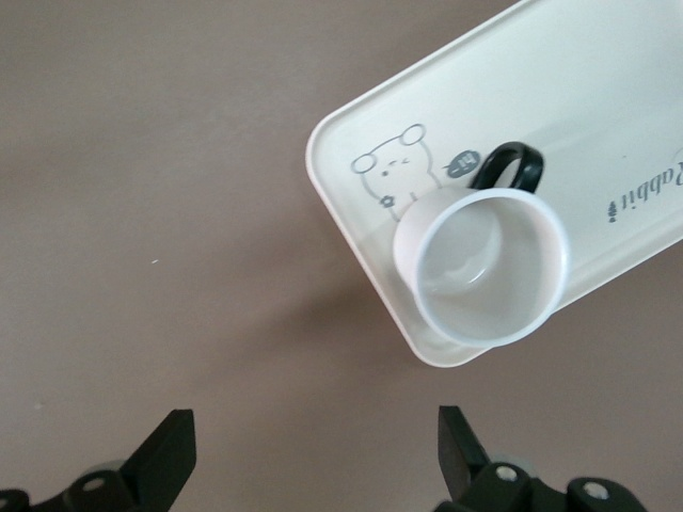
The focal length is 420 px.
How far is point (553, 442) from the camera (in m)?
0.37
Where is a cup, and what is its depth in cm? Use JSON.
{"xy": [482, 250], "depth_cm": 32.5}
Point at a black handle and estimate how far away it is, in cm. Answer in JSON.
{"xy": [529, 171], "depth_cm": 24.0}
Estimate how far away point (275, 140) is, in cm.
29.3
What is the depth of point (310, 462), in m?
0.35
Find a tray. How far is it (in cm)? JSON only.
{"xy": [577, 79], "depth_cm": 30.1}
